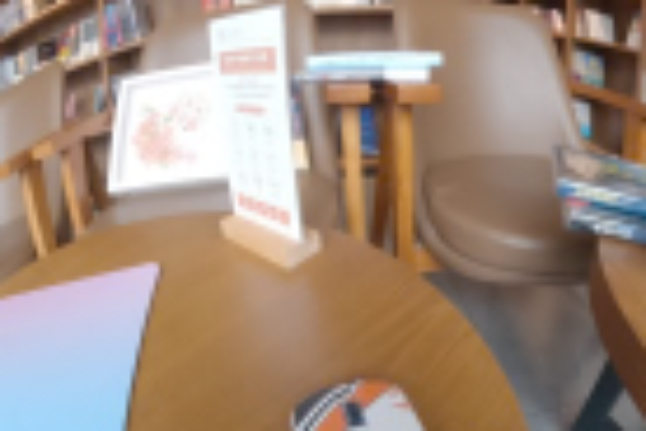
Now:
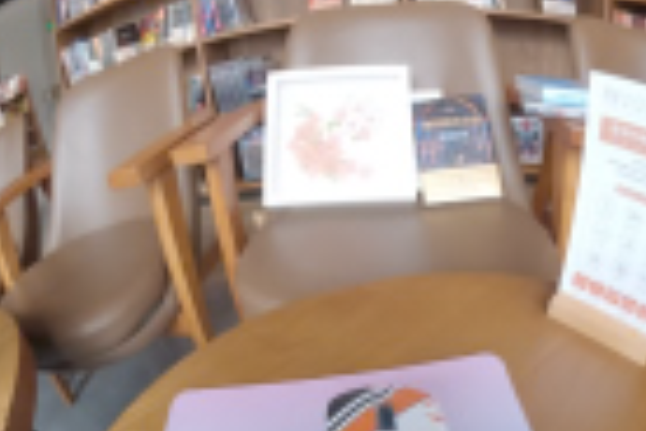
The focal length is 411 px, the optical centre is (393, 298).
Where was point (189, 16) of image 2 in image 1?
[96, 31]
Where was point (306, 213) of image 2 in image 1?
[140, 196]
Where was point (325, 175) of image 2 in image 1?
[158, 162]
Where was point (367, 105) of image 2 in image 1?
[197, 98]
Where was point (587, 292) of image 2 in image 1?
[250, 210]
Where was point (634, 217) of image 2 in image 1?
[254, 128]
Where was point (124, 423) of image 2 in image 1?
out of view
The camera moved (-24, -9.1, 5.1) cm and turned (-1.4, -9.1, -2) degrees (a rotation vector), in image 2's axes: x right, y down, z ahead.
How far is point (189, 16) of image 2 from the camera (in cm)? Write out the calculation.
Same point in image 1: (96, 31)
Lens distortion: too large to triangulate
Estimated depth ≈ 126.6 cm
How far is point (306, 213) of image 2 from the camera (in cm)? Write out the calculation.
Same point in image 1: (140, 196)
Lens distortion: too large to triangulate
Estimated depth ≈ 73.4 cm
